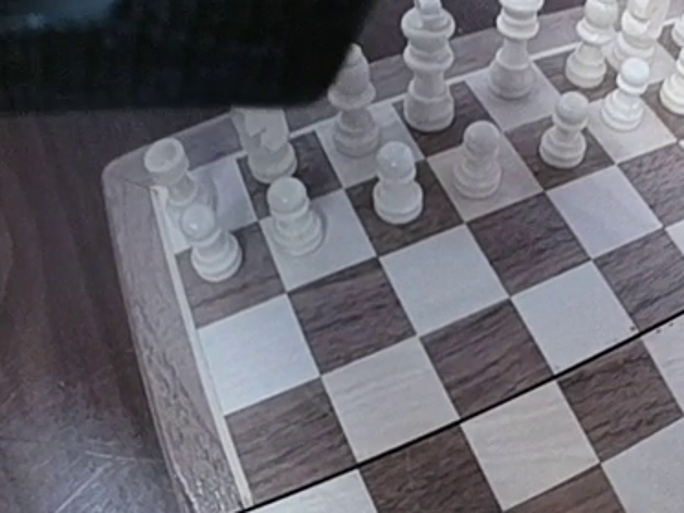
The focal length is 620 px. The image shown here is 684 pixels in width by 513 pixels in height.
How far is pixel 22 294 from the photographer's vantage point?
234 mm

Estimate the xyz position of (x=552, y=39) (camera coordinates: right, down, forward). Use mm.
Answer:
(87, -93, 241)

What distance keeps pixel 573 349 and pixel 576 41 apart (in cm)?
14.0

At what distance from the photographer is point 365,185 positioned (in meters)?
0.210

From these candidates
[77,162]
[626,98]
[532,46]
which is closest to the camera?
[626,98]

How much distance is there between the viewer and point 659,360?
167 mm

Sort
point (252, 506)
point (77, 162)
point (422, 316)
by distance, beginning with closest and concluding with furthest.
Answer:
point (252, 506) → point (422, 316) → point (77, 162)

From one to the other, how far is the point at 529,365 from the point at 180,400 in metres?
0.103

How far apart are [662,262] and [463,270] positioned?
6.6cm

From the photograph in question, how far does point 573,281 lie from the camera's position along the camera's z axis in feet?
0.601

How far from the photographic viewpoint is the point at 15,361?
0.719ft

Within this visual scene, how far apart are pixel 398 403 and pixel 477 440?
24 mm

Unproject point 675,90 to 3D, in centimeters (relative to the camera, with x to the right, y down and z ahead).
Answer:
(12.6, -6.5, 20.9)

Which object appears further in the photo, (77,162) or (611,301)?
(77,162)

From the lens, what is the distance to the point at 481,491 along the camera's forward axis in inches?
6.11

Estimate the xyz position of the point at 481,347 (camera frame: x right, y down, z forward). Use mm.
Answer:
(40, 26, 176)

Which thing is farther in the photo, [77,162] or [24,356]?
[77,162]

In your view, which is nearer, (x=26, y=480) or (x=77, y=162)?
(x=26, y=480)

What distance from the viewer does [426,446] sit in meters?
0.163

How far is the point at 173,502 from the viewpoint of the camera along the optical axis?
18.7 cm

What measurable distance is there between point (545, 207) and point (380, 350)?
2.89 inches

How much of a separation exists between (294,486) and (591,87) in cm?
18.2

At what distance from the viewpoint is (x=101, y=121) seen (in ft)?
0.911
